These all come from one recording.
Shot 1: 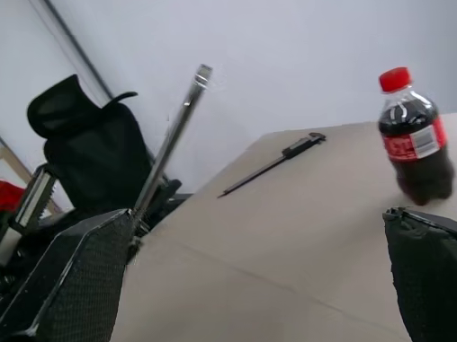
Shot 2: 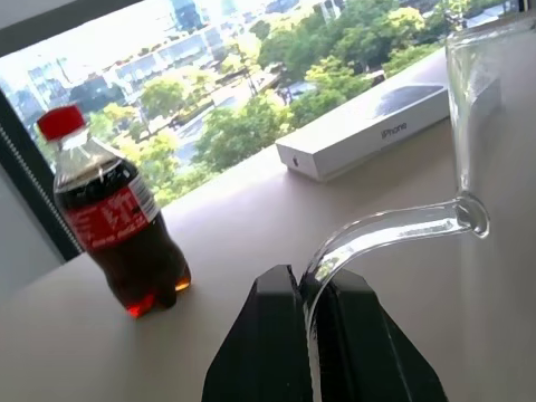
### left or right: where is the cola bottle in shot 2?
left

